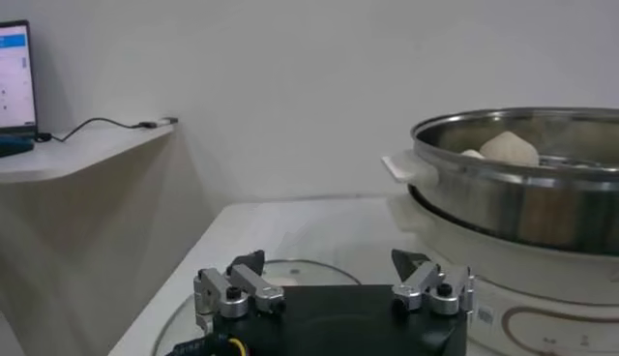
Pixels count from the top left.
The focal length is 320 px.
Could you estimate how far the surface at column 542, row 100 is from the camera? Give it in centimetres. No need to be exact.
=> About 66cm.
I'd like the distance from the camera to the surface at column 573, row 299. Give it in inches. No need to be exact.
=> 11in from the camera.
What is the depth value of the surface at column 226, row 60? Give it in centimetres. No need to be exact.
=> The depth is 68cm.
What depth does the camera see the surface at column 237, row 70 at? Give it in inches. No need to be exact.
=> The surface at column 237, row 70 sits about 27in away.
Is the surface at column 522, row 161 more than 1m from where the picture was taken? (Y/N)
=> N.
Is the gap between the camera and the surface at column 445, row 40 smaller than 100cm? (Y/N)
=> Y.
